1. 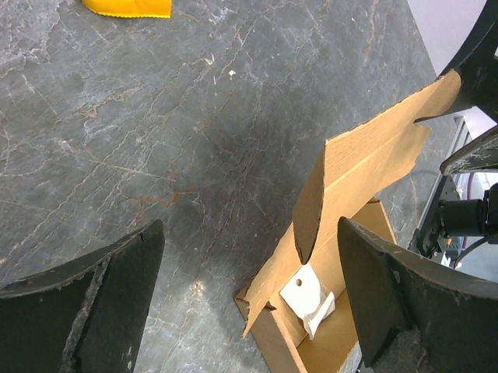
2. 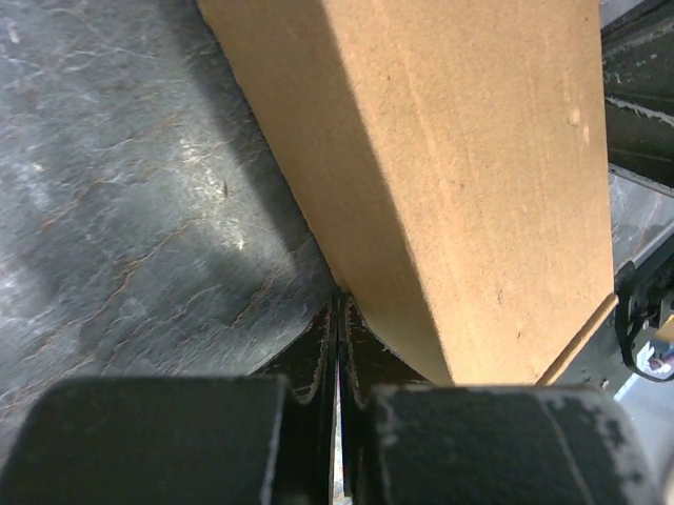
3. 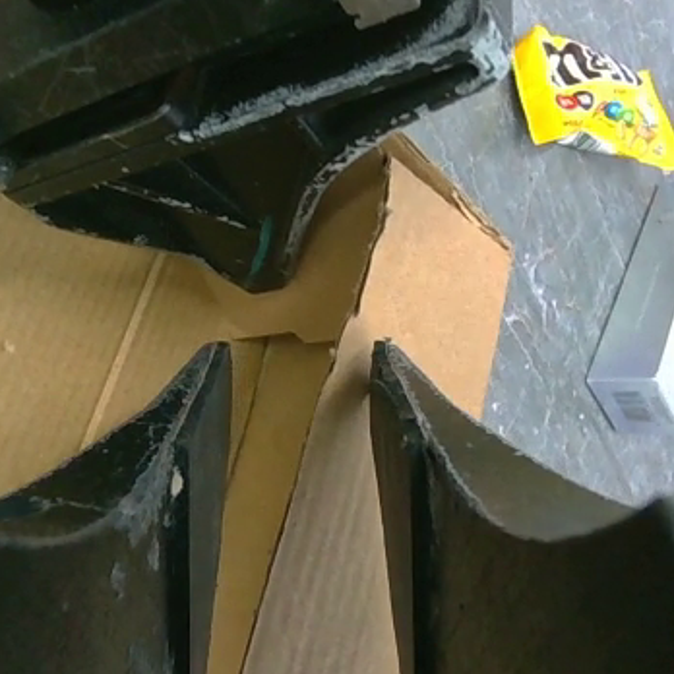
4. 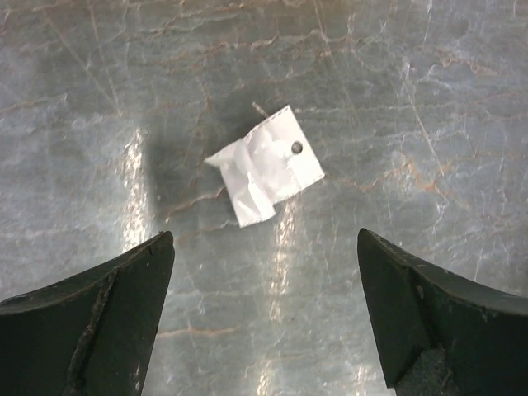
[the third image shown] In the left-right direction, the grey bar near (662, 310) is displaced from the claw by 19 cm right.
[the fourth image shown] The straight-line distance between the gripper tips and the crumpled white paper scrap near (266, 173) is 6 cm.
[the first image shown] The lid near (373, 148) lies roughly 11 cm from the fingertips.
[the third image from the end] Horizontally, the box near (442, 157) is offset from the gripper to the right.
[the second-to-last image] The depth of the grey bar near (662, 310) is 40 cm.
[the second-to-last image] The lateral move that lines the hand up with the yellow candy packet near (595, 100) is 14 cm right.
